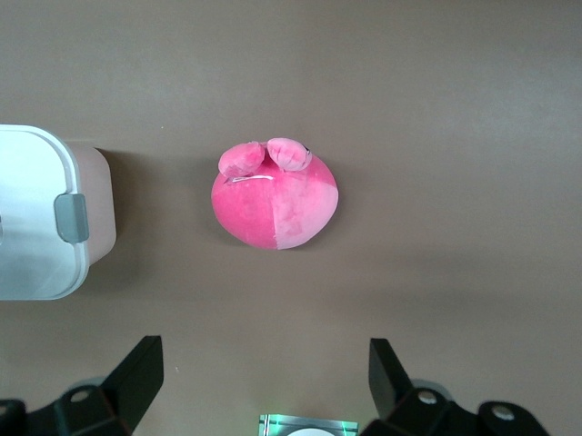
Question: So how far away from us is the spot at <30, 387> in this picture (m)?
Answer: About 0.686m

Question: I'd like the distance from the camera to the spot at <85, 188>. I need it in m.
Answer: About 0.488m

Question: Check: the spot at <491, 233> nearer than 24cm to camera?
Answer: No

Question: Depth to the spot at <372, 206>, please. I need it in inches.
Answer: About 23.7in

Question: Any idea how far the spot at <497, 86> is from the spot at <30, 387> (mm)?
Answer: About 1012mm

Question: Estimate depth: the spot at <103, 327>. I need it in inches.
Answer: About 25.9in

